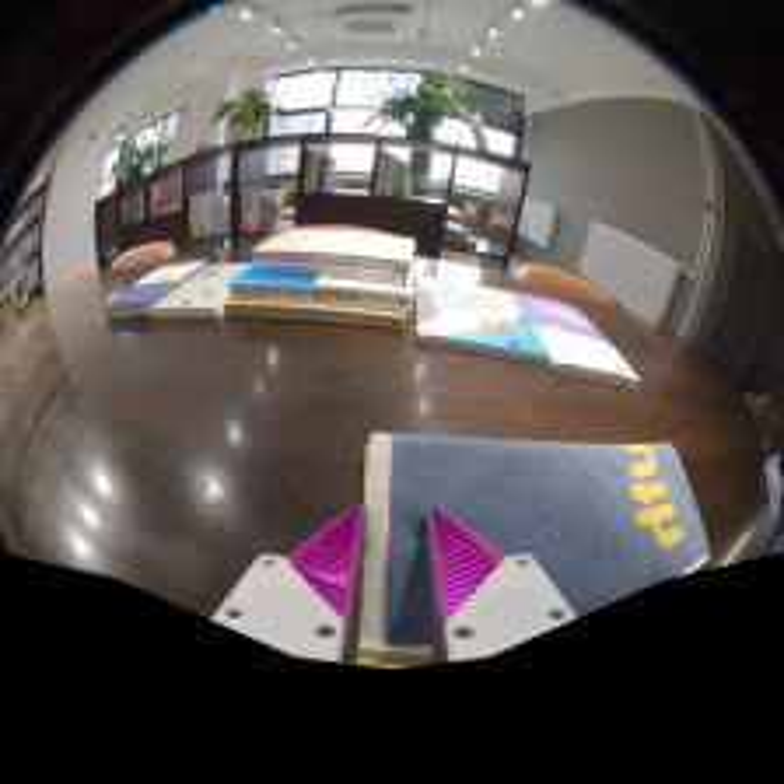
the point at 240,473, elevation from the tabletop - 0 inches
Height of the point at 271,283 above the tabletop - 2 inches
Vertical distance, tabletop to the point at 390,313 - 1 inch
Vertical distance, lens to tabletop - 8 inches
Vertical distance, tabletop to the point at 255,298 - 1 inch
